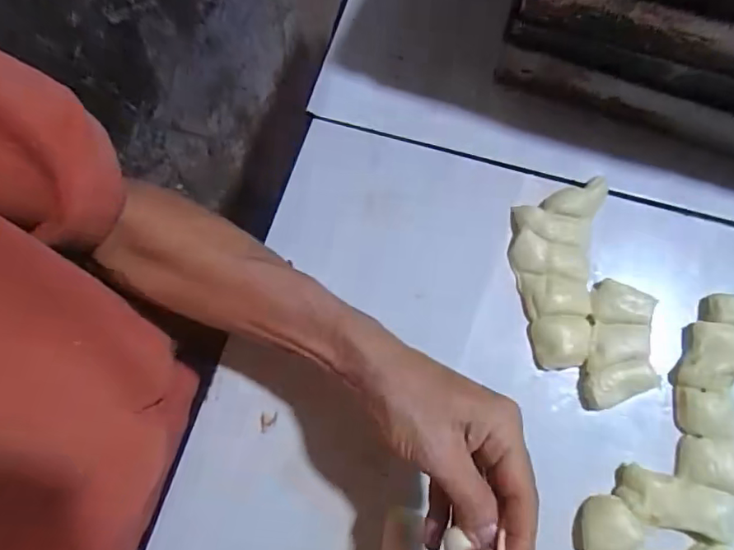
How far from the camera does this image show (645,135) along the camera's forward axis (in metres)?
0.47

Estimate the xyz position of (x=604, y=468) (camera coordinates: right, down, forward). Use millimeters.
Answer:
(187, 151, 398)

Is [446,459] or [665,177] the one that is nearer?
[446,459]

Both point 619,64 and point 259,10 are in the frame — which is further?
point 259,10

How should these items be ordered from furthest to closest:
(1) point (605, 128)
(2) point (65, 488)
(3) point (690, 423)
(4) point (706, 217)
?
(1) point (605, 128) → (4) point (706, 217) → (3) point (690, 423) → (2) point (65, 488)

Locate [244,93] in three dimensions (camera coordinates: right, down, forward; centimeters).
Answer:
(-25.3, -38.2, 107.8)

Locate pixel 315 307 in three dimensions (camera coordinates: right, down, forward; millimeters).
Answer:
(-31, 19, 323)

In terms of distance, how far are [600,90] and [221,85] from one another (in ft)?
2.50

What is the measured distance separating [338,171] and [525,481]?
320 mm

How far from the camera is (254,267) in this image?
1.093 feet

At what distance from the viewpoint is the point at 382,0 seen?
55.1cm

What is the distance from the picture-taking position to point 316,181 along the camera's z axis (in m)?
0.49

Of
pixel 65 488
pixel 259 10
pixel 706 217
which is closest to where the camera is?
pixel 65 488

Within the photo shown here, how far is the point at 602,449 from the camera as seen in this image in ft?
1.31

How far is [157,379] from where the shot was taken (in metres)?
0.40

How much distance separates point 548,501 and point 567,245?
20.7 cm

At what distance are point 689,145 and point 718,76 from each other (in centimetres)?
9.7

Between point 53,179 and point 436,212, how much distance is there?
29.5 cm

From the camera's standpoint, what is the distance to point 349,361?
0.31 meters

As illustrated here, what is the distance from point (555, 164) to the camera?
45.9 centimetres

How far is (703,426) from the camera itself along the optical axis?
1.274ft

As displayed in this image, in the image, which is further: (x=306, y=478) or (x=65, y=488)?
(x=306, y=478)

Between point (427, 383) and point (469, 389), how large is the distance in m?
0.03
